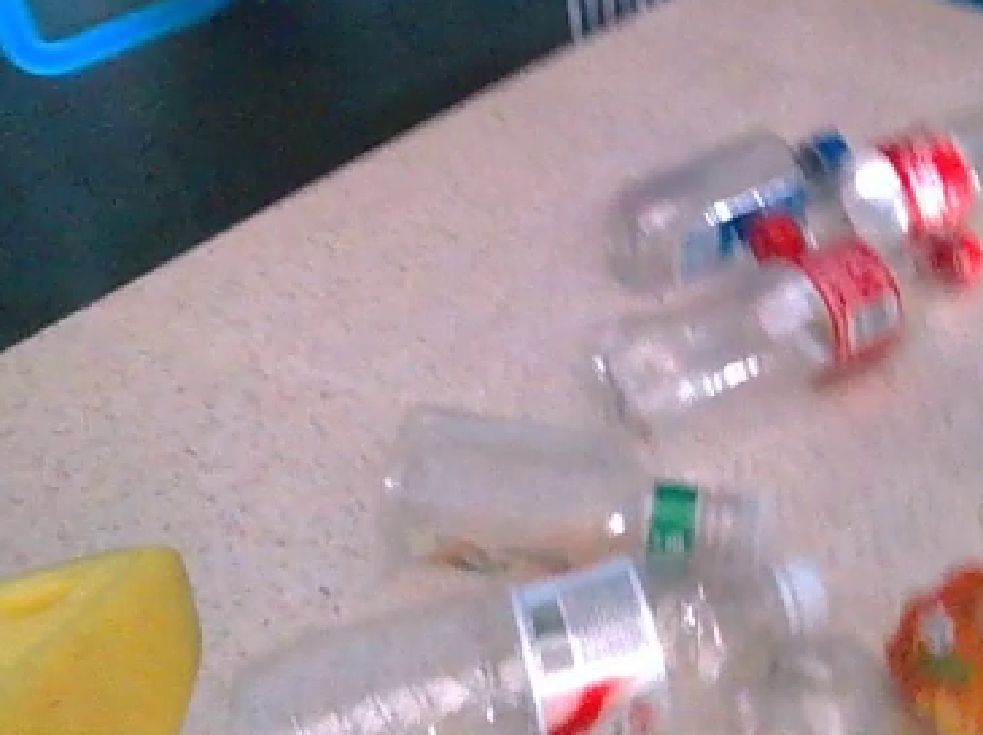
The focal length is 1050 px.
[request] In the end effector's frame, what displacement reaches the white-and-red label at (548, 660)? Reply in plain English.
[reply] Move the gripper 23 millimetres to the left, 236 millimetres down and 196 millimetres forward.
